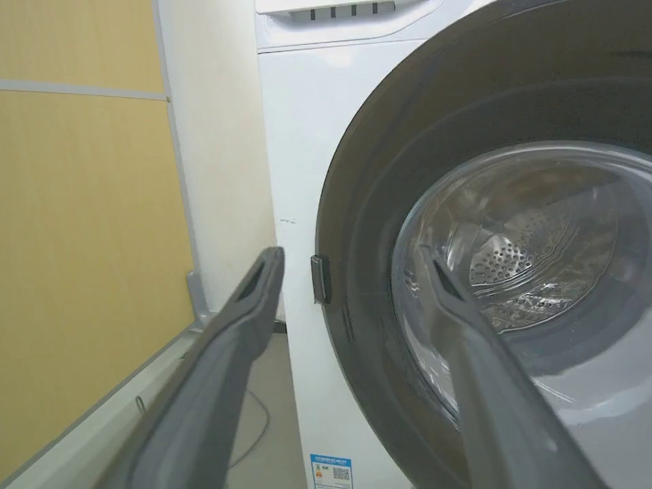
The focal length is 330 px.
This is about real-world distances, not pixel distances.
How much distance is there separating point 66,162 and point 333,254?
65.8 centimetres

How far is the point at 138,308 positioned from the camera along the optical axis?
92.1 centimetres

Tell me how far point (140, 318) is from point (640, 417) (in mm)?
1052

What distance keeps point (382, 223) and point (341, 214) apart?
0.048 m

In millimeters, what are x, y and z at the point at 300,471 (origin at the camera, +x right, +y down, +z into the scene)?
(-51, 457, 678)

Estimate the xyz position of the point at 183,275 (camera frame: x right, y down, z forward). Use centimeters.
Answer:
(-44.1, 9.6, 107.0)

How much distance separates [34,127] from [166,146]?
34.2 cm

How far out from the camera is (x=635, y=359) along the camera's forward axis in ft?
1.242

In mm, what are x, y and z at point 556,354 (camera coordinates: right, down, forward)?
(300, 145, 405)

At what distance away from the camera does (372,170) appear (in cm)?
34.3

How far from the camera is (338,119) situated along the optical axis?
361 millimetres

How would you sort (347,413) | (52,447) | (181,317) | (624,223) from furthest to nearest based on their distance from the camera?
(181,317)
(52,447)
(347,413)
(624,223)

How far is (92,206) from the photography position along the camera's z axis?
0.774 m

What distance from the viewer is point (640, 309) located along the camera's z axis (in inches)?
14.06

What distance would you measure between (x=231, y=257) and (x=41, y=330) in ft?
1.660

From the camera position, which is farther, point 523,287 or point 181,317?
point 181,317

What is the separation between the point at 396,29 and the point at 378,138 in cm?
11.1

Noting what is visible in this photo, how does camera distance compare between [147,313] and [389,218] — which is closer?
[389,218]

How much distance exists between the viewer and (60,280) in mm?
720

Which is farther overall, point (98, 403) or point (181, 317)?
point (181, 317)

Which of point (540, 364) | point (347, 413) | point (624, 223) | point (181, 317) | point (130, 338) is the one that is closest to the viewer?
point (624, 223)

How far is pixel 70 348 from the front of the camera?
748 millimetres

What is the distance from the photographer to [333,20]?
0.334 m
